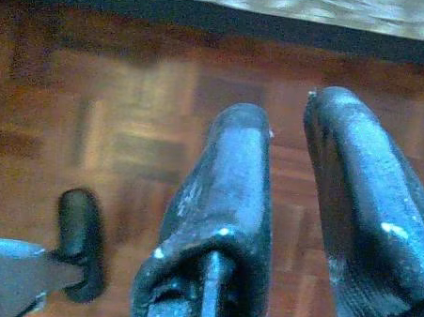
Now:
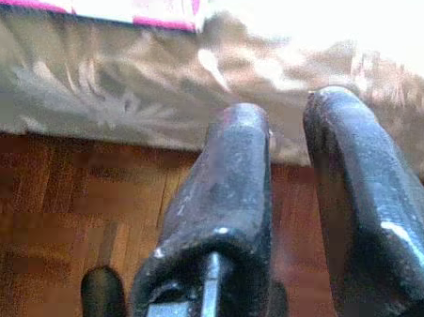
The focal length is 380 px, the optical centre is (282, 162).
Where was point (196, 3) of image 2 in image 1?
out of view
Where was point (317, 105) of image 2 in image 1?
on the gripper
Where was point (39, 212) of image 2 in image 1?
[6, 85]
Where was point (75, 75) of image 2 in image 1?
out of view
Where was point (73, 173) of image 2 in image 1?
[42, 44]
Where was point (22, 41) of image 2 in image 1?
out of view
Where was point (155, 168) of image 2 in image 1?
[134, 43]
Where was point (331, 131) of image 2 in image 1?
on the gripper
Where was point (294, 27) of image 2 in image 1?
out of view
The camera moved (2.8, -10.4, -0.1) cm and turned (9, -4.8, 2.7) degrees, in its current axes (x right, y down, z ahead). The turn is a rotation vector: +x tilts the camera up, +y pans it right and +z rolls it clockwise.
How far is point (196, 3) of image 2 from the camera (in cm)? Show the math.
Match in image 1: out of view, so can't triangulate
Depth ≈ 29.7 cm
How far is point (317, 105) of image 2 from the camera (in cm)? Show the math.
Match in image 1: it moves with the camera, so can't triangulate
Depth ≈ 9.0 cm
